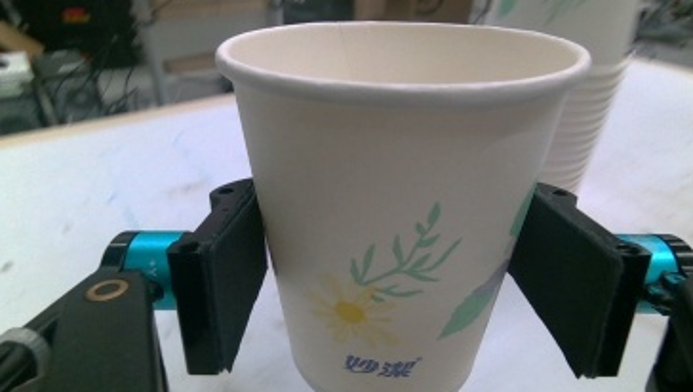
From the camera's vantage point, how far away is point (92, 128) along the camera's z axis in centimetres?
33.9

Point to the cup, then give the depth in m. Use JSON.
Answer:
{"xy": [402, 212], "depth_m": 0.065}

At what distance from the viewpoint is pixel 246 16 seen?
69.54 inches

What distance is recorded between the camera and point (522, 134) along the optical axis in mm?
62

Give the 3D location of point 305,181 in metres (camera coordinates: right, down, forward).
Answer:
(-0.007, -0.002, 0.067)

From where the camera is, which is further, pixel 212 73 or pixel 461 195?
pixel 212 73

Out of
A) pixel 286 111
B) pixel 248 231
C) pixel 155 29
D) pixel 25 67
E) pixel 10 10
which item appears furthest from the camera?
pixel 10 10

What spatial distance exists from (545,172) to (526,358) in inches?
3.61

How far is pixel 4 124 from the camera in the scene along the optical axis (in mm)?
1173

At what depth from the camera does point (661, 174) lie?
1.012ft

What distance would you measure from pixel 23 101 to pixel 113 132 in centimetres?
112.7

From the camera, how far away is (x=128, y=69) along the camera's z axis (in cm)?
222.2

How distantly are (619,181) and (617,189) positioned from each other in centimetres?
1.2

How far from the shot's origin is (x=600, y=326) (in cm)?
6.8

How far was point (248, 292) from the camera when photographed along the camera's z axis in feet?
0.281

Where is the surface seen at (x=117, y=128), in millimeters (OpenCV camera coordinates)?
(-189, -56, 341)

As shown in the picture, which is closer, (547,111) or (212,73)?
(547,111)

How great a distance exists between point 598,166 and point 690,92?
10.91 inches
